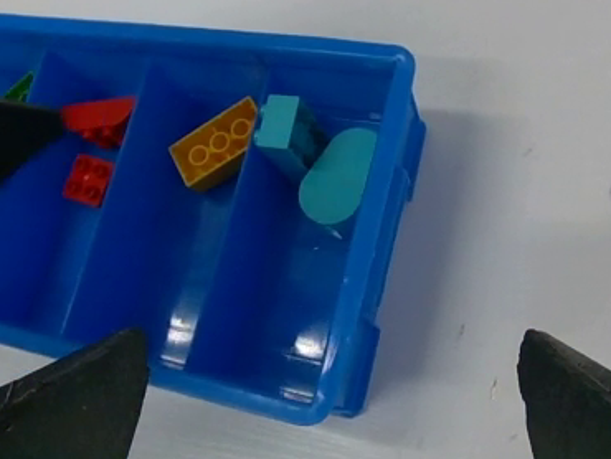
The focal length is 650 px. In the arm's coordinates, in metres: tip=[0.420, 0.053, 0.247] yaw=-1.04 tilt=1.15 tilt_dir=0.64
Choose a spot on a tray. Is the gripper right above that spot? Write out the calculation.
Tray: pixel (332, 367)
Going straight down, the gripper lands at: (453, 402)
Offset right in the image ≈ -0.046 m
Offset up in the image ≈ 0.012 m
Image right, in the arm's axes = (cos(yaw), sin(yaw)) = (cos(-1.04), sin(-1.04)) = (0.506, -0.862)
Image up, in the arm's axes = (-sin(yaw), cos(yaw)) = (0.862, 0.506)
Move = offset right · image right + offset up · image up = -0.046 · (0.506, -0.862) + 0.012 · (0.862, 0.506) = (-0.013, 0.046) m
Target = tip + move = (0.420, 0.053) + (-0.013, 0.046) = (0.407, 0.099) m
Length of the move = √((-0.013)² + 0.046²) = 0.048 m
Lined up (within 0.02 m)? 0.048 ≥ 0.02, so no
